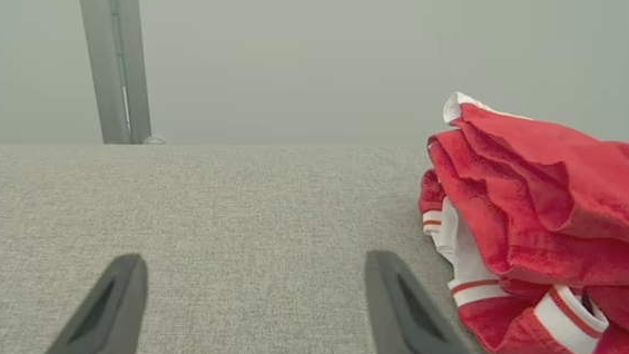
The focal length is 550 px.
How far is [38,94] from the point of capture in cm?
74.9

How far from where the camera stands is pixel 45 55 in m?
0.727

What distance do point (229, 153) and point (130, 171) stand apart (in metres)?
0.089

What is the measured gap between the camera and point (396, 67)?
0.780m

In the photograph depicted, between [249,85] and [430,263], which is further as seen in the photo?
[249,85]

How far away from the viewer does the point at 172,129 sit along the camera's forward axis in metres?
0.806

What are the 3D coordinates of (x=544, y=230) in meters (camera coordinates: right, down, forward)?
(0.095, 0.023, 0.242)

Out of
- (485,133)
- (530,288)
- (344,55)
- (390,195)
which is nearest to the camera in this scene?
(530,288)

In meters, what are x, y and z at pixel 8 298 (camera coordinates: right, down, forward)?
(-0.158, 0.063, 0.265)

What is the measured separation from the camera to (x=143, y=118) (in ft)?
2.611

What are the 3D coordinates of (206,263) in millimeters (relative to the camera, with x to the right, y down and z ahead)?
(-60, 49, 306)

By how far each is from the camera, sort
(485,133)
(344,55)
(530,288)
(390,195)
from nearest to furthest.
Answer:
(530,288) < (485,133) < (390,195) < (344,55)

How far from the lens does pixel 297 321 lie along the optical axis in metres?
0.272

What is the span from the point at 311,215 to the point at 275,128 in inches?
18.07

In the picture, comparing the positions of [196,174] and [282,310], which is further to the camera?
[196,174]

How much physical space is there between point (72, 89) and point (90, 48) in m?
0.065

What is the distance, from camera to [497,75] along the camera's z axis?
2.598 feet

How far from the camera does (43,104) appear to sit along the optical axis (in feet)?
2.485

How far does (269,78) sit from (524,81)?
0.342 metres

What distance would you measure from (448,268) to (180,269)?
0.494 ft

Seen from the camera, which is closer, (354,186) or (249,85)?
(354,186)

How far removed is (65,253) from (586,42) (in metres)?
0.717

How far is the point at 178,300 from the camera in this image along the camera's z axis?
0.278 meters
